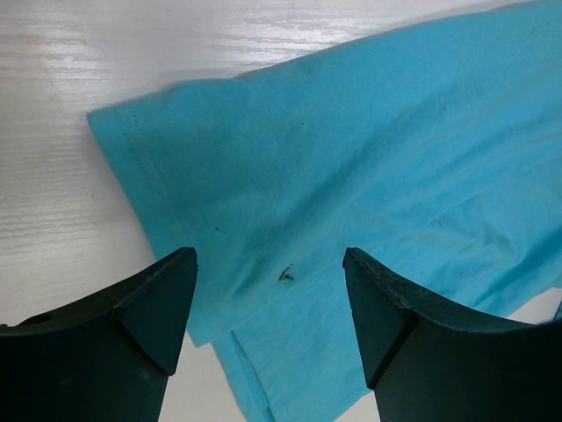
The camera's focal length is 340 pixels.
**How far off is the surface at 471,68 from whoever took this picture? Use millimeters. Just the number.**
196

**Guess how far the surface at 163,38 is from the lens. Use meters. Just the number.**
0.143

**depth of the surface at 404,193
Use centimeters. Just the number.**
21.5

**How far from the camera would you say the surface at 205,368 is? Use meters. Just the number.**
0.220

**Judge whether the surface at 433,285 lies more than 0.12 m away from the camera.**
Yes.

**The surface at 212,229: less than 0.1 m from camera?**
No.

